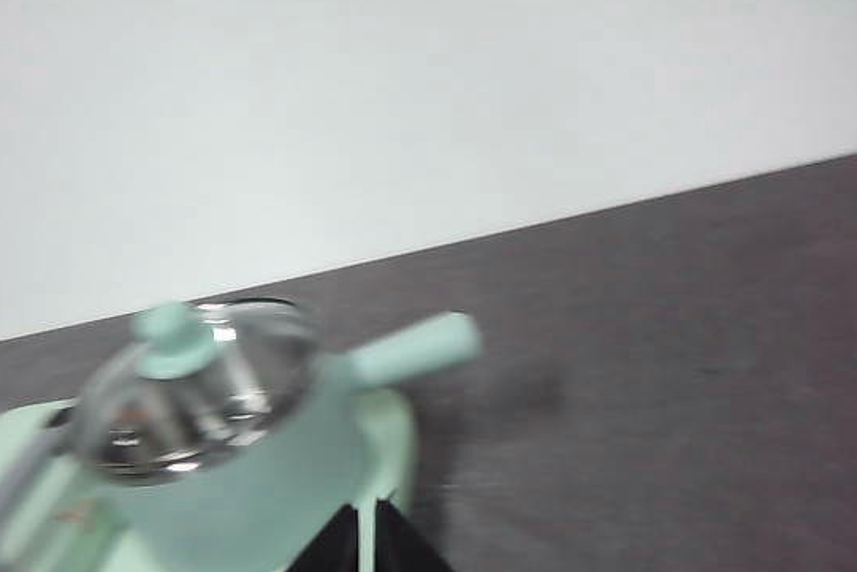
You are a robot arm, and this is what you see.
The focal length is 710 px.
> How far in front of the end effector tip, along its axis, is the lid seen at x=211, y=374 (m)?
Along the tool axis, the lid seen at x=211, y=374 sits beyond the tool tip by 0.254 m.
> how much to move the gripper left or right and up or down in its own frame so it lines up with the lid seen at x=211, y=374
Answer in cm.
The alignment correction needed for the lid seen at x=211, y=374 in the end effector's frame is 8.3 cm left and 7.8 cm down.
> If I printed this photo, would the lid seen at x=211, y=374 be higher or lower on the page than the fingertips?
In the photo, the lid seen at x=211, y=374 appears higher than the fingertips.
